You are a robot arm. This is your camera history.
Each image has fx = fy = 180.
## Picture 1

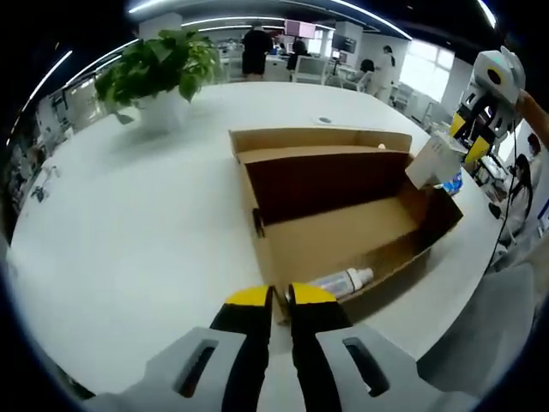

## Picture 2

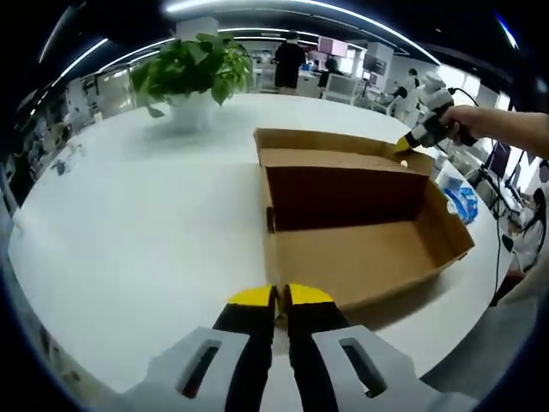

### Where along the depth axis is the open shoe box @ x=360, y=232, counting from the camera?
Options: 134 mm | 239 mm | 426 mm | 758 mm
239 mm

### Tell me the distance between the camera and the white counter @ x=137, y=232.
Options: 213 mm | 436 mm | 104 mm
213 mm

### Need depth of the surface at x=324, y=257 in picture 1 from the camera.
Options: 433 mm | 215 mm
215 mm

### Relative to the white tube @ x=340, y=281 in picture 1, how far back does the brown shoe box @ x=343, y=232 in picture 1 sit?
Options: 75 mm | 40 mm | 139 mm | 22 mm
75 mm

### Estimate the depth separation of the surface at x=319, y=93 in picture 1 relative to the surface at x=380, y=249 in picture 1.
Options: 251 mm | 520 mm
520 mm

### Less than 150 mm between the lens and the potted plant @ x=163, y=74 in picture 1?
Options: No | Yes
No

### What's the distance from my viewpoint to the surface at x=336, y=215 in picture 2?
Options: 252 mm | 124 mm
252 mm

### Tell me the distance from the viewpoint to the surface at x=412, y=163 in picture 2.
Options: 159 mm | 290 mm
290 mm

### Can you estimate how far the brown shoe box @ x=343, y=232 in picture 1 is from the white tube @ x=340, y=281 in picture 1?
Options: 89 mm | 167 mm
89 mm

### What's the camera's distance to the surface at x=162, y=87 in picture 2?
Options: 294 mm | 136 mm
294 mm

